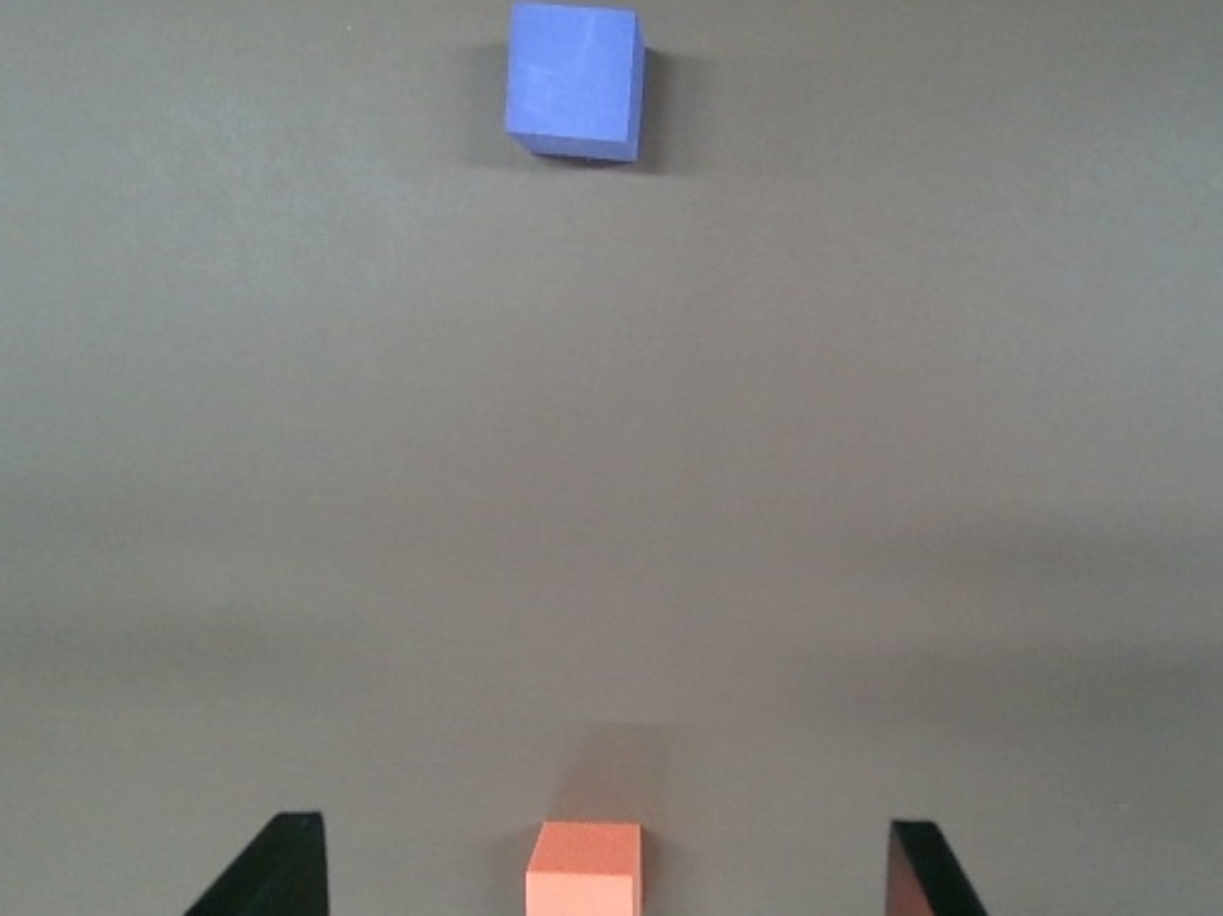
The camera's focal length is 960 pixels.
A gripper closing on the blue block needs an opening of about 6 centimeters.
